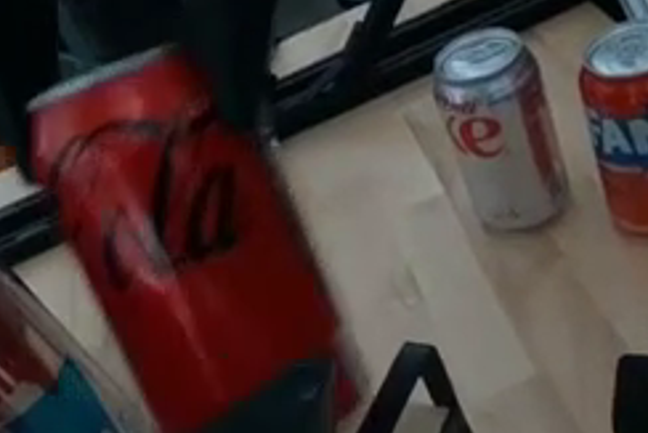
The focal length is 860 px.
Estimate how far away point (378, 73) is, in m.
0.754
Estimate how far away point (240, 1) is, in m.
0.228
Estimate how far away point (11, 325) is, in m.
0.268
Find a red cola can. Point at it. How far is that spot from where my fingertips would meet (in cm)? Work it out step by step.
Where the fingertips would meet: at (483, 400), depth: about 11.0 cm
Red cola can: at (181, 229), depth: about 22.8 cm
Ahead = object depth - fingertip depth = 22.8 - 11.0 = 11.8 cm
Right of the fingertips: about -6.9 cm
Down from the fingertips: about -2.4 cm
Distance = sqrt(ahead^2 + right^2 + down^2) = sqrt(11.8^2 + (-6.9)^2 + (-2.4)^2) = 13.9 cm
